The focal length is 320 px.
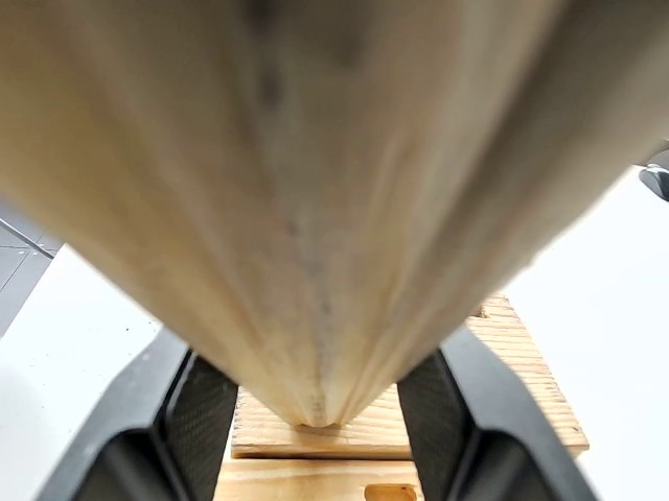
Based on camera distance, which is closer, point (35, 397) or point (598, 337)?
point (35, 397)

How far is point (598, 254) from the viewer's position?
36.3 centimetres

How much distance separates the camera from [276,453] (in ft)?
0.370

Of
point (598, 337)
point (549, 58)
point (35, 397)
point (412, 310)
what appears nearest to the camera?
point (549, 58)

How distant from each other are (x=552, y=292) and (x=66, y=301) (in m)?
0.412

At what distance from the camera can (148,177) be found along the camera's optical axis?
1.59 inches

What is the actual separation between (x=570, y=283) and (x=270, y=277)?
369 millimetres

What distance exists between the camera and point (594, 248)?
369 millimetres

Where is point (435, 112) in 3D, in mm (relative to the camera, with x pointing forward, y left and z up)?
(36, -12, 18)

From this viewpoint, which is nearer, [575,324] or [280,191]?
[280,191]

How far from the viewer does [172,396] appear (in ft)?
0.191

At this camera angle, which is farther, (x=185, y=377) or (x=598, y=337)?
(x=598, y=337)

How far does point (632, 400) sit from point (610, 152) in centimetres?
29.7

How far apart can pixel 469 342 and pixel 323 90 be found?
0.186ft

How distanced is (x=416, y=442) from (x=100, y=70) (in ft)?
0.283

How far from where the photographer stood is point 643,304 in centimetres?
31.4

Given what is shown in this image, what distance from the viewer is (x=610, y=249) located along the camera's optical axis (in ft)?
1.221

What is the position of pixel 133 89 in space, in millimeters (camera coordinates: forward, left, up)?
(35, 22, 20)

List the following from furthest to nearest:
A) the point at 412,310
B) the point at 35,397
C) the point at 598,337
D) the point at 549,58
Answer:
1. the point at 598,337
2. the point at 35,397
3. the point at 412,310
4. the point at 549,58

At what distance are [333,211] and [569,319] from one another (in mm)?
328

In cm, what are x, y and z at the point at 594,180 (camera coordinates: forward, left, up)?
(4.3, -3.6, 1.2)

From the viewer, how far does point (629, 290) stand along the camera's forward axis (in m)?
0.325

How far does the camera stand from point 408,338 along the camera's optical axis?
0.203 ft
